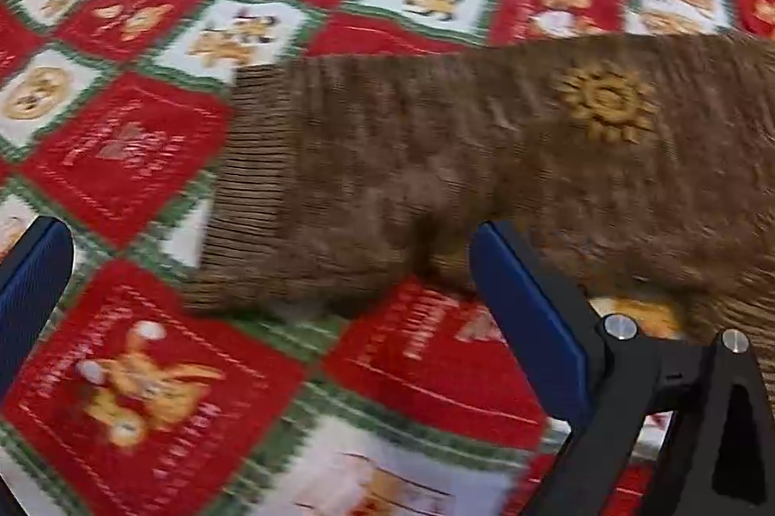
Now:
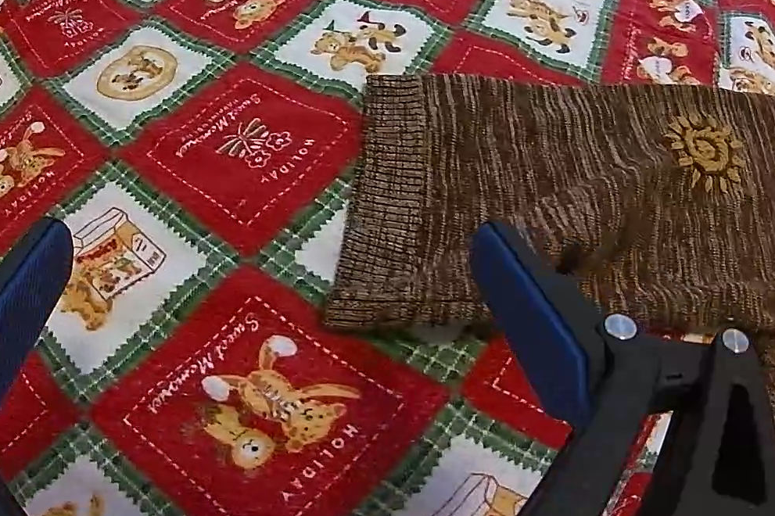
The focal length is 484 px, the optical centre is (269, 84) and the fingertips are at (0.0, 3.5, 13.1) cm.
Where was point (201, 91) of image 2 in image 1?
[90, 103]
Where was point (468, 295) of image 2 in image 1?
[328, 272]
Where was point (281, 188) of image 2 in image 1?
[152, 183]
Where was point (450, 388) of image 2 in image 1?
[309, 366]
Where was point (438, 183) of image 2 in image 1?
[299, 165]
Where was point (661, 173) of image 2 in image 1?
[552, 130]
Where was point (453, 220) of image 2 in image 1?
[313, 199]
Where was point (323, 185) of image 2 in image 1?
[189, 177]
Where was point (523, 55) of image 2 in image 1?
[401, 29]
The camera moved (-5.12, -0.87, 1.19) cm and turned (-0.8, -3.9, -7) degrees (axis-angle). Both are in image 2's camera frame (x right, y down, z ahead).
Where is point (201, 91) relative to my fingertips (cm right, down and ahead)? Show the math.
In image 1: (90, 103)
Lens distortion: too large to triangulate
Estimated depth: about 27.1 cm
Right of the camera = (x - centre x) * depth / focal length = (201 - 269) * 27.1 / 484 = -3.8 cm
Down from the camera = (y - centre y) * depth / focal length = (91 - 84) * 27.1 / 484 = 0.4 cm
From the fingertips = (right, down, depth) - fingertips = (-3.8, 0.4, 27.1) - (0.0, 3.5, 13.1) = (-3.8, -3.1, 14.0) cm
Is that point where the fingertips would close? no
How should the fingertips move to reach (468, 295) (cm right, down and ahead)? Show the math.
In image 1: (328, 272)
Lens distortion: too large to triangulate
Estimated depth: about 14.4 cm
Right of the camera: about 6.8 cm
Down from the camera: about 7.2 cm
From the fingertips = (right, down, depth) - fingertips = (6.8, 7.2, 14.4) - (0.0, 3.5, 13.1) = (6.8, 3.7, 1.3) cm
Is that point where the fingertips would close? no
